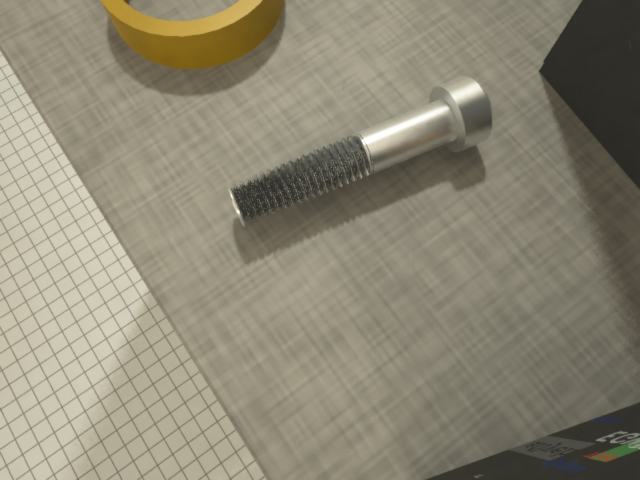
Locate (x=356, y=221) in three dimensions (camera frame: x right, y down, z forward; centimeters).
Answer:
(1.7, -0.8, 22.7)

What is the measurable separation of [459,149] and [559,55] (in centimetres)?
6.8

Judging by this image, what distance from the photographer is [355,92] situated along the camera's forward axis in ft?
0.815

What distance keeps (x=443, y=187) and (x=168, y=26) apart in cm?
14.9

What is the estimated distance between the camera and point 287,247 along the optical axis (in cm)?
22.4

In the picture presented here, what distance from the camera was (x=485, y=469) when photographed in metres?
0.177

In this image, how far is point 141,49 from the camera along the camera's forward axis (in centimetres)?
24.9

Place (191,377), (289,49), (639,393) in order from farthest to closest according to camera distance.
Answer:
1. (191,377)
2. (289,49)
3. (639,393)

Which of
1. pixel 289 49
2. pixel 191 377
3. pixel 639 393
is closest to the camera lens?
pixel 639 393

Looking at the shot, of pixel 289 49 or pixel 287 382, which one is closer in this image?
pixel 287 382

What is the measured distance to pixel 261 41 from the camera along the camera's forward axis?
258mm

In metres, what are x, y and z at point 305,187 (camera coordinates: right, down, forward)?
(-0.006, -0.022, 0.213)

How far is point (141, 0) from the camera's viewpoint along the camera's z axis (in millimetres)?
268

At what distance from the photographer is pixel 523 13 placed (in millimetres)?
262

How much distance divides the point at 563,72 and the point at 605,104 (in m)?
0.026

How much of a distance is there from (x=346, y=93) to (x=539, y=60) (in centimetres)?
10.0

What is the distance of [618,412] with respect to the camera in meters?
0.196

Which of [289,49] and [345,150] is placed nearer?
[345,150]

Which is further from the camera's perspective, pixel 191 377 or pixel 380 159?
pixel 191 377

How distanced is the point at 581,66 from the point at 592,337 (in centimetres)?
12.1

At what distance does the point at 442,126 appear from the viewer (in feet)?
0.707

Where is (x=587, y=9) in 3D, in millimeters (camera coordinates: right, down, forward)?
(111, -96, 207)

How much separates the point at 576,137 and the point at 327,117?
0.120 metres
